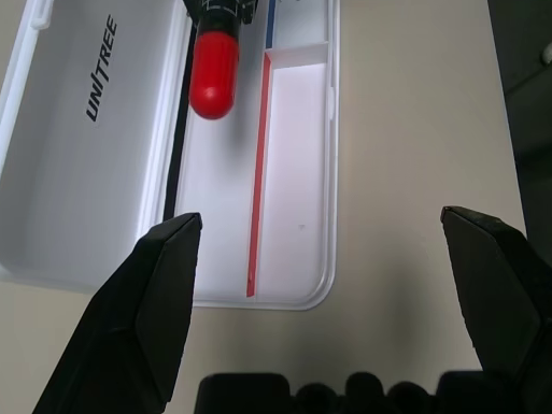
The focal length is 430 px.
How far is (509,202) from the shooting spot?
188 mm

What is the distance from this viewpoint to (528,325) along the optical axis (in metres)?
0.08

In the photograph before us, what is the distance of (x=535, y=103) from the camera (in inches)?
14.80

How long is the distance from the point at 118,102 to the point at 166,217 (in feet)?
0.20

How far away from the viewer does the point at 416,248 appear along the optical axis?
0.19 metres

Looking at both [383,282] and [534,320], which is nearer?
[534,320]

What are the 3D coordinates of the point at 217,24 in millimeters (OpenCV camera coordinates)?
(-23, -73, 170)

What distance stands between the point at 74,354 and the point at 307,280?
136 mm

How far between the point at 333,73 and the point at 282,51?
0.03 metres

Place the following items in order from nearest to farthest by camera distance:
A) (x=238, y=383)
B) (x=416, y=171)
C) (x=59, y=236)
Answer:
(x=238, y=383)
(x=59, y=236)
(x=416, y=171)

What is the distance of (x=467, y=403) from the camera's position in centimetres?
5.9

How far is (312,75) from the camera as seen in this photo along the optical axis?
0.23 metres

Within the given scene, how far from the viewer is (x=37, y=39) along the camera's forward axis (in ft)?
0.50

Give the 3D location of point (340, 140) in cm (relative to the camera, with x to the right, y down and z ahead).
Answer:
(3.4, -3.5, 22.1)

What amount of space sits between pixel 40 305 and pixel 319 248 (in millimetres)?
152

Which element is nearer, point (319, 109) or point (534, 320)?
point (534, 320)

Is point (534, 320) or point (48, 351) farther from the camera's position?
point (48, 351)

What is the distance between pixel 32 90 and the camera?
0.15 metres

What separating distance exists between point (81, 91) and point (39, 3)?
1.44 inches

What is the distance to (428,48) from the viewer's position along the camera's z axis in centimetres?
22.4

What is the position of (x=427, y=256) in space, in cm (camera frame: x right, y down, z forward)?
(6.8, 2.2, 19.0)

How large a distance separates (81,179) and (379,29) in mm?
173

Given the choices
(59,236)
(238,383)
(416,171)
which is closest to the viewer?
(238,383)
